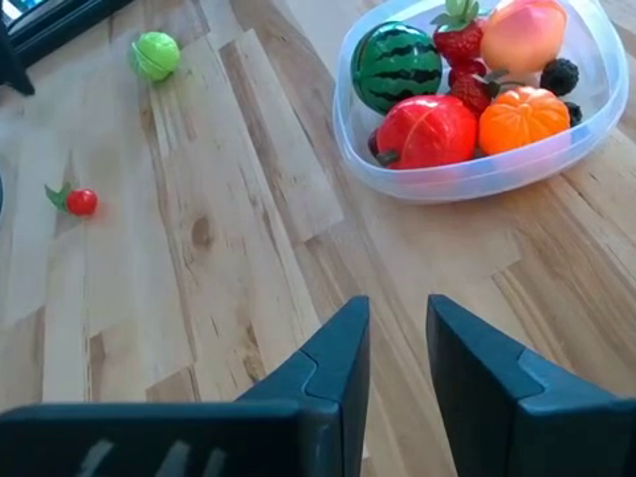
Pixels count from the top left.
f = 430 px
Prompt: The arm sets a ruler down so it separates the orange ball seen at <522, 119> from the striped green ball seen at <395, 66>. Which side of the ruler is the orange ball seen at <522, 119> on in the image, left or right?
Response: Right

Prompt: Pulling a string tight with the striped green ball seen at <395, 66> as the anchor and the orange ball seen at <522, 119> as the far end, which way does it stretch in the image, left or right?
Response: Right

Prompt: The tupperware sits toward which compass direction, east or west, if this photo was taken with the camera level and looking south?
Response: West

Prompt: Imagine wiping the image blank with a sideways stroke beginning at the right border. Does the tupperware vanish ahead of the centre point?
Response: Yes

